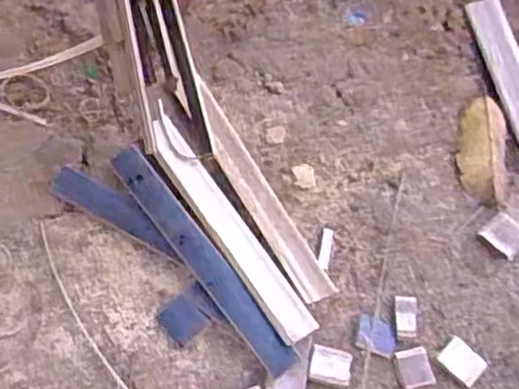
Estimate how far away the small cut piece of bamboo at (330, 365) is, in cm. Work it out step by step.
Edge pixels: (309, 361), (350, 370)
Actual size ≈ 2.9 cm
Size in the image = √((350 - 309)² + (370 - 361)²) = 42 px
Focal length ≈ 660 px
Depth = focal length · actual size / size in the image = 660 · 2.9 / 42 = 45.6 cm
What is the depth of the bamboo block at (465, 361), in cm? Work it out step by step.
Edge pixels: (444, 347), (479, 378)
Actual size ≈ 3.5 cm
Size in the image = √((479 - 444)² + (378 - 347)²) = 47 px
Depth = focal length · actual size / size in the image = 660 · 3.5 / 47 = 49.1 cm
